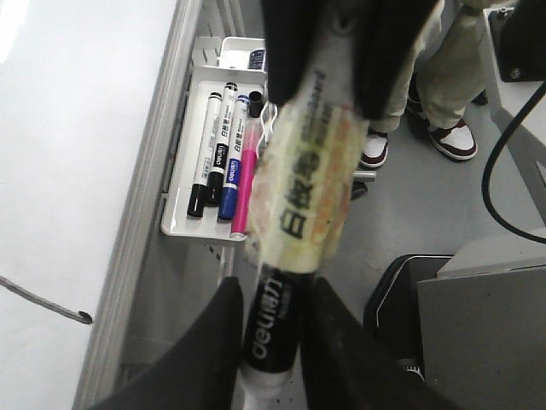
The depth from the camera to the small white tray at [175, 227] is 407 mm.
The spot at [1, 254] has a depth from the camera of 202 mm.
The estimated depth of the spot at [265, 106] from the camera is 459 mm.
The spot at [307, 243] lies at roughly 102 mm from the camera.
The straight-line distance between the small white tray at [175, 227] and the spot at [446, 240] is 877 mm.
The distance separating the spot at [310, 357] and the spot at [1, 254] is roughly 173 mm.
